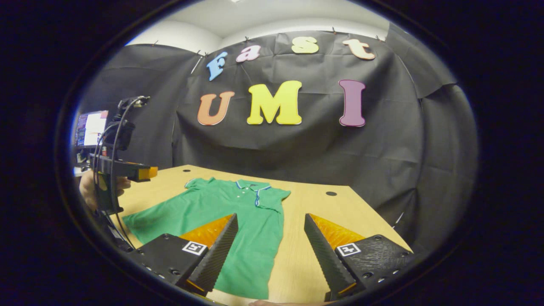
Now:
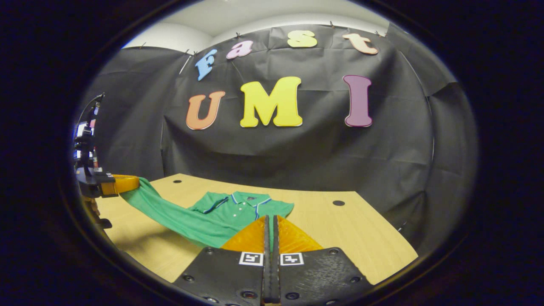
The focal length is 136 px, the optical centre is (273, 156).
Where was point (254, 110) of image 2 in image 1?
[260, 110]
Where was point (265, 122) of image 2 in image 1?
[269, 120]
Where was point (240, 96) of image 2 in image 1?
[247, 97]
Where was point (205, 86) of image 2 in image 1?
[216, 86]
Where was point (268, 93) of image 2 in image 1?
[273, 95]
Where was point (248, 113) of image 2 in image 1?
[255, 112]
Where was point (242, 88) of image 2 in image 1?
[250, 90]
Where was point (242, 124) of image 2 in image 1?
[248, 121]
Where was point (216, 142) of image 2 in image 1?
[224, 136]
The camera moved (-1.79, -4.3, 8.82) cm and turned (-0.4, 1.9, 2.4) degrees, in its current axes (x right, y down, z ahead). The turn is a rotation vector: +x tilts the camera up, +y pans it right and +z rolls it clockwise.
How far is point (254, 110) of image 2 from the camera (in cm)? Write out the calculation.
Same point in image 1: (260, 110)
Lens distortion: too large to triangulate
Estimated depth ~ 70.2 cm
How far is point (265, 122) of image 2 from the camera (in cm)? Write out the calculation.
Same point in image 1: (269, 120)
Lens distortion: too large to triangulate
Estimated depth ~ 68.8 cm
